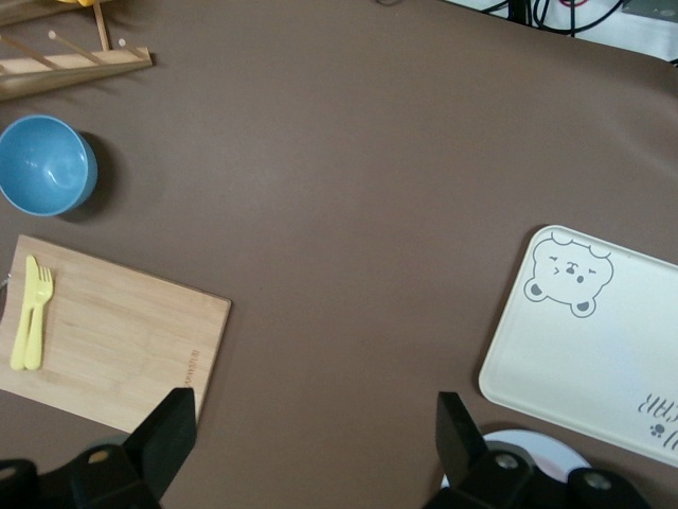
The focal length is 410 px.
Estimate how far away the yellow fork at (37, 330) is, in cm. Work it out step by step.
Physical span: about 15.4 cm
Edge pixels: (32, 370), (47, 268)
Span in the image = sqrt((47 - 32)^2 + (370 - 268)^2) = 103 px
Distance = focal length * physical span / span in the image = 410 * 15.4 / 103 = 61.3 cm
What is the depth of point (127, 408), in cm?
61.0
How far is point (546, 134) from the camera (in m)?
0.565
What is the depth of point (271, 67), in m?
0.578
